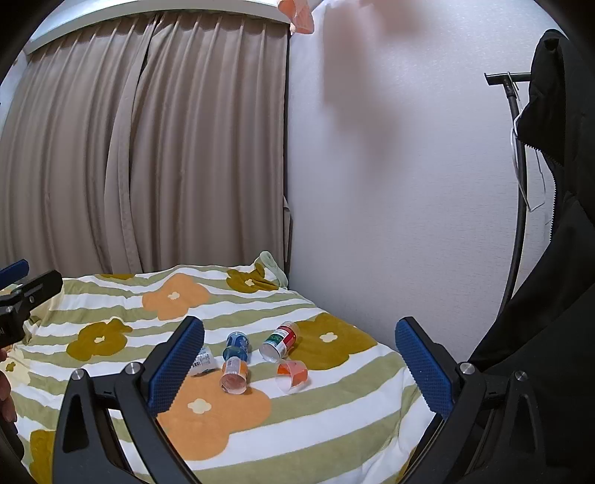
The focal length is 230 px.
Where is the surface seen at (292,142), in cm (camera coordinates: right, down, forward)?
(-2.9, -53.4, 101.3)

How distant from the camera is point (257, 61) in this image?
89.9 centimetres

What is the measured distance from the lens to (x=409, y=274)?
588 millimetres

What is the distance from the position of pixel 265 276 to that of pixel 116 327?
0.647 m

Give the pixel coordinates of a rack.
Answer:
[521, 186]

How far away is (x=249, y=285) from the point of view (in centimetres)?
91.0

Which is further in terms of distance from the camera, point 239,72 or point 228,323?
point 239,72

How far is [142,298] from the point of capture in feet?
2.295

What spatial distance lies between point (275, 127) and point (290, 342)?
0.966 metres

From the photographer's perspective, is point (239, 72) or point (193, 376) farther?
point (239, 72)

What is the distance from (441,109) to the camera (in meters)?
0.399

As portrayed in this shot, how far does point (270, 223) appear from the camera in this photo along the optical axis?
1133mm

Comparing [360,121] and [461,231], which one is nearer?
[461,231]

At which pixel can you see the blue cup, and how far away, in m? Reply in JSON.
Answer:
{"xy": [235, 346], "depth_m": 0.472}

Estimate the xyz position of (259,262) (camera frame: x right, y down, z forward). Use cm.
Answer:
(-17.8, 4.6, 102.8)

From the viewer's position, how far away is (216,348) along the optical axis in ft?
1.728

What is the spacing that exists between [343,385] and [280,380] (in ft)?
0.430

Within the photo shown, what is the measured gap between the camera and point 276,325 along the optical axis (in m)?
0.655

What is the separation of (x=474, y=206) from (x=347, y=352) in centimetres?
46.4
